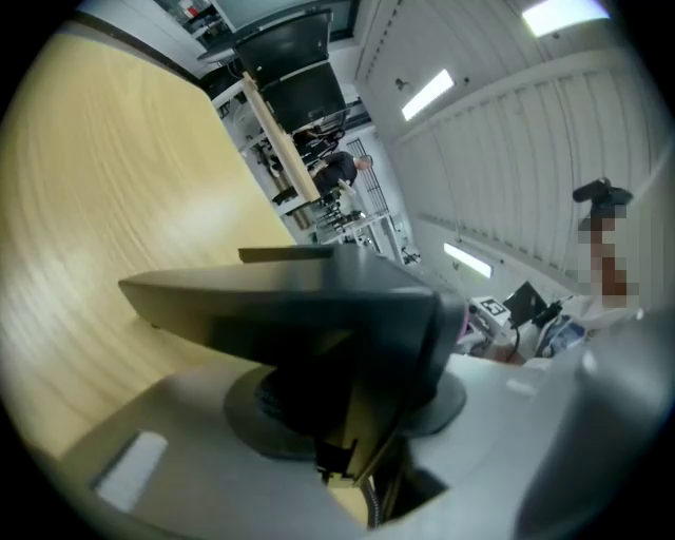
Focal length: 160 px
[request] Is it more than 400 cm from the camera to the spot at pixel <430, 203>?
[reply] No.
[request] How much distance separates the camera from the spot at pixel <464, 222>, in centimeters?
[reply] 224.1 cm.
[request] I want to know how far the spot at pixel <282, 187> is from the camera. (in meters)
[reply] 2.744 m.
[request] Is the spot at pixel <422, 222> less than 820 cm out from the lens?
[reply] Yes.
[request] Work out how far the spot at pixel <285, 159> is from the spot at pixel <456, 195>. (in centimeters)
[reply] 267.5 cm.
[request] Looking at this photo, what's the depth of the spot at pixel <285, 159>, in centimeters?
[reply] 79.4 cm.
